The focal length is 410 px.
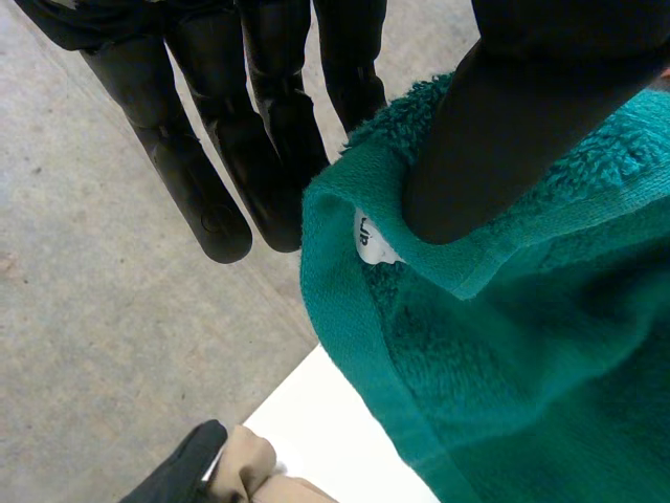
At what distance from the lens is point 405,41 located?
2.831 ft

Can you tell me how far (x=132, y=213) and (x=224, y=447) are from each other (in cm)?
39.2

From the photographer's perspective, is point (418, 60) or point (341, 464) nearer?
point (341, 464)

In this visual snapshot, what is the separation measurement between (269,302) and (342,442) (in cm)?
32.8

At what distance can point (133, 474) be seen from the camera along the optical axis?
60.0 centimetres

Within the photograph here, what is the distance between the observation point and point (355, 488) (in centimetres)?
35.0

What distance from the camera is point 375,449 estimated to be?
0.38 meters

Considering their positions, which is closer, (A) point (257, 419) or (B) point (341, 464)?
(B) point (341, 464)

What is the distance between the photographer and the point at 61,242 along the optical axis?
0.59 m

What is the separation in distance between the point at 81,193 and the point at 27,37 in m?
0.24

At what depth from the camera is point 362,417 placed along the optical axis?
431mm

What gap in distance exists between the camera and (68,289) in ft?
1.93

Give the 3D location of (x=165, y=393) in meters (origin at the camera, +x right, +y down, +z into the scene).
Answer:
(-0.261, 0.212, 0.627)

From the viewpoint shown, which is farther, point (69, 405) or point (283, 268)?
point (283, 268)

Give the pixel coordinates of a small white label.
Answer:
(365, 235)

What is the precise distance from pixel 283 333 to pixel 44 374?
34.7 cm

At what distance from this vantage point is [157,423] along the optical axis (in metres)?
0.62

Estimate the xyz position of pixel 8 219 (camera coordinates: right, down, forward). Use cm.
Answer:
(-45.6, -5.0, 56.8)
